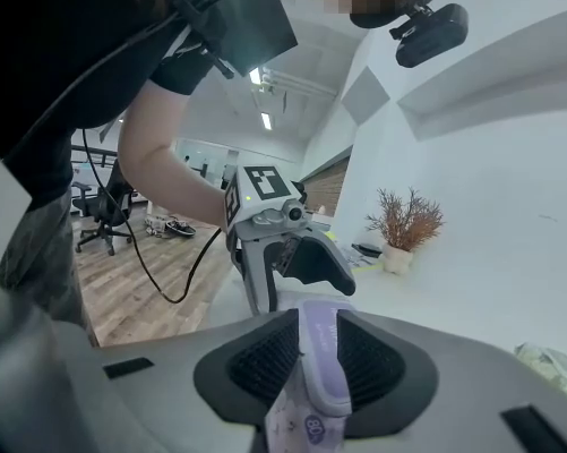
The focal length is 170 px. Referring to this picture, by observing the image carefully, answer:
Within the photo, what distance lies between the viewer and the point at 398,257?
0.454 meters

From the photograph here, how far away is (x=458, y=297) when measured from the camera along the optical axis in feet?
1.008

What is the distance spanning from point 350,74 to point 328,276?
1.415 metres

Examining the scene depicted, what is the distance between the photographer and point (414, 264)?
1.738 ft

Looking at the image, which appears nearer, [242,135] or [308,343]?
[308,343]

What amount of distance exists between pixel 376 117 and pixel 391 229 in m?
0.698

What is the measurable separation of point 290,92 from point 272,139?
1.719m

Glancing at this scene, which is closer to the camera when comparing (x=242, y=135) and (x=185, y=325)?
(x=185, y=325)

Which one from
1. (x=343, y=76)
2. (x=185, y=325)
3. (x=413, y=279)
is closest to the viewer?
(x=413, y=279)

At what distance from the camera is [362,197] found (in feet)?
2.420

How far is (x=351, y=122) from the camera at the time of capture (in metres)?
1.477

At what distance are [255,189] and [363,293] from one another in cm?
29.4

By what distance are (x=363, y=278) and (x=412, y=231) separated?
0.723 ft

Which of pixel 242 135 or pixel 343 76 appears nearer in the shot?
pixel 343 76

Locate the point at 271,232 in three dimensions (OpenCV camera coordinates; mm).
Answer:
(-16, 8, 213)

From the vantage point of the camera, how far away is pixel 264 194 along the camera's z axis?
21.2cm

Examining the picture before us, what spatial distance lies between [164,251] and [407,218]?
2508 millimetres

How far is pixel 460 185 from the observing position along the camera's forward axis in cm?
38.2

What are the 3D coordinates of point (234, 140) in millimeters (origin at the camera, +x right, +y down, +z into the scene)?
(-1543, -2591, 4974)

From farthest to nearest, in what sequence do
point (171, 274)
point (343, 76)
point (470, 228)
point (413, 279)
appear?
1. point (343, 76)
2. point (171, 274)
3. point (413, 279)
4. point (470, 228)

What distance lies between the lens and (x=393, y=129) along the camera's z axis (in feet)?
2.108

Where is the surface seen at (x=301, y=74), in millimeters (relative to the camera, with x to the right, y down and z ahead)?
(232, -3055, 2781)

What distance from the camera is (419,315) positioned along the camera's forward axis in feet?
0.814
